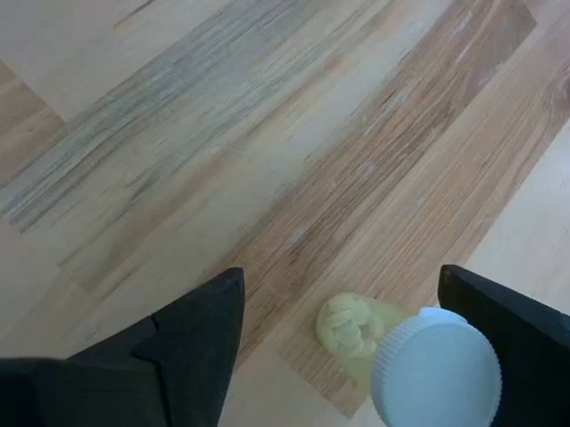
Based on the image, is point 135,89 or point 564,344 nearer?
point 564,344

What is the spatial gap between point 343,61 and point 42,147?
0.102 metres

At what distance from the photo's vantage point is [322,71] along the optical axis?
0.454ft

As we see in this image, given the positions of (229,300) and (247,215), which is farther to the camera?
(247,215)

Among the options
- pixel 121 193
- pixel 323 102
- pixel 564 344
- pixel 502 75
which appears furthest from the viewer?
pixel 502 75

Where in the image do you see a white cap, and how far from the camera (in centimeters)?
(435, 368), 6.4 centimeters

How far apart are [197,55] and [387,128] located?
7.2 cm

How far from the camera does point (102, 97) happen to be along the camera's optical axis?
116mm

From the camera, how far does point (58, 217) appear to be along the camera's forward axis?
0.110 metres

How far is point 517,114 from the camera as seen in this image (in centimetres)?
16.6

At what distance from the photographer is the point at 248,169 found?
12.8 centimetres

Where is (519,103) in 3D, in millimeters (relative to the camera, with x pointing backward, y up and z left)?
(-167, 50, -106)

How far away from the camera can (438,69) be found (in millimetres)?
155

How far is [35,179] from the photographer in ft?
0.358

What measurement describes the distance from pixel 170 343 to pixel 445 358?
4.7cm

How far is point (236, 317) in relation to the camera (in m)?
0.097

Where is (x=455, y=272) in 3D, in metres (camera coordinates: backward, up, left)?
(-0.097, -0.015, -0.044)

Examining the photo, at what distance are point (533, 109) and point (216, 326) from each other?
0.563 ft
